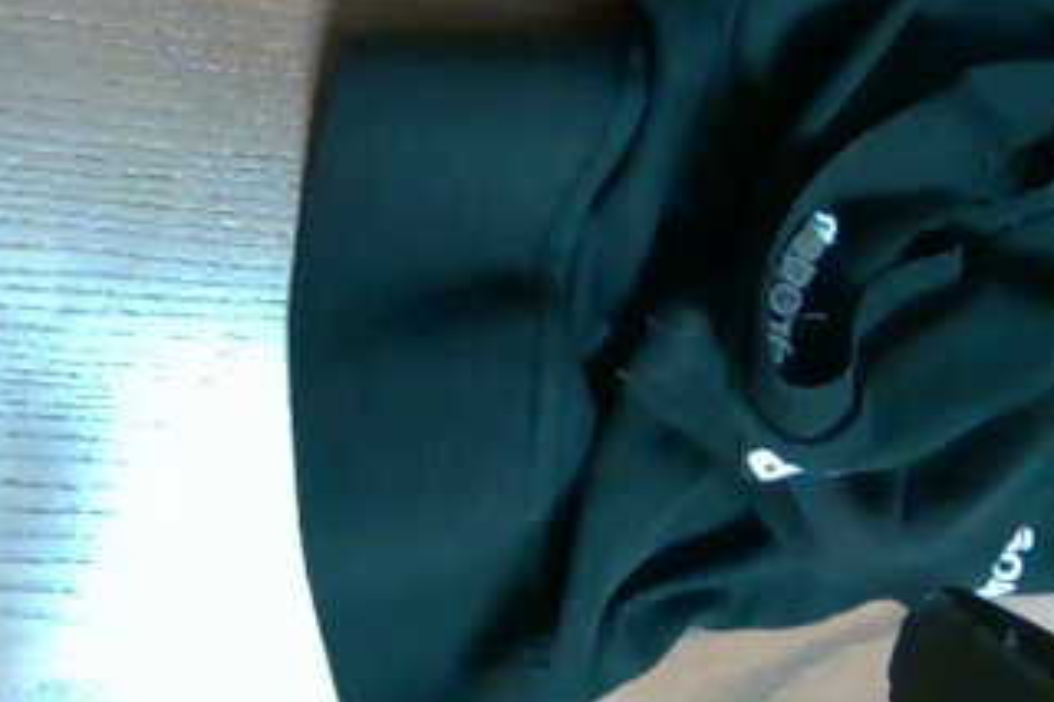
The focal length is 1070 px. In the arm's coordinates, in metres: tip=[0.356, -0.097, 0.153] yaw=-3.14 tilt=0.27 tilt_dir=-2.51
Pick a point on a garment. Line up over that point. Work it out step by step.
Garment: at (825, 242)
Spot straight below the gripper: (242, 211)
Offset right in the picture ≈ 0.126 m
Offset up in the picture ≈ -0.003 m
Picture right, in the arm's axes = (cos(yaw), sin(yaw)) = (cos(-3.14), sin(-3.14)) = (-1.000, -0.002)
Picture up, in the arm's axes = (-sin(yaw), cos(yaw)) = (0.002, -1.000)
Move = offset right × picture right + offset up × picture up = 0.126 × (-1.000, -0.002) + (-0.003) × (0.002, -1.000) = (-0.126, 0.003) m
New position = tip + move = (0.356, -0.097) + (-0.126, 0.003) = (0.230, -0.094) m
Distance to move = √((-0.126)² + 0.003²) = 0.126 m
Lined up to begin with (within 0.02 m)? 0.126 ≥ 0.02, so no
